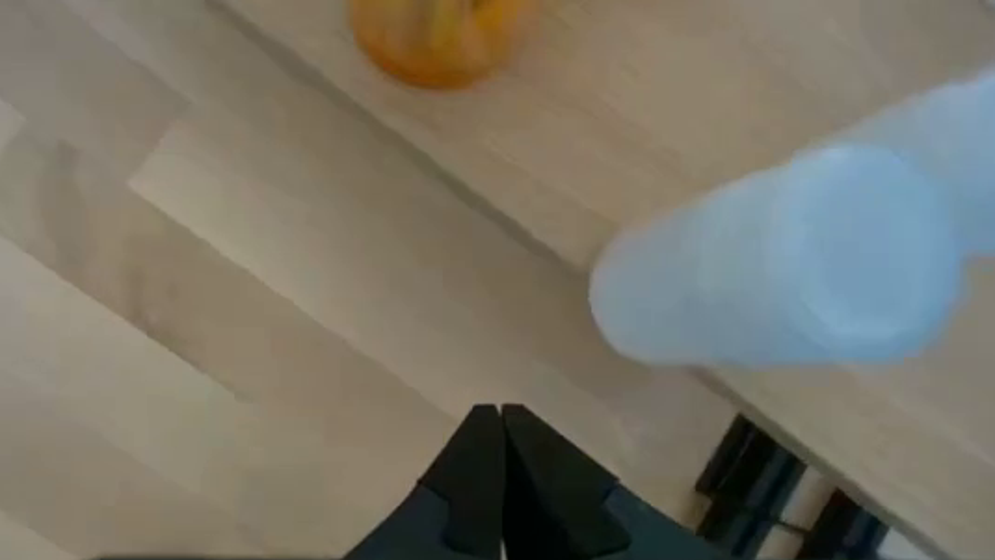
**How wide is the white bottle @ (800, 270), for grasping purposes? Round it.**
0.03 metres

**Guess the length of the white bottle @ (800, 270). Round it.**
0.06 metres

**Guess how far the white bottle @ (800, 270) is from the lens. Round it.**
0.08 metres

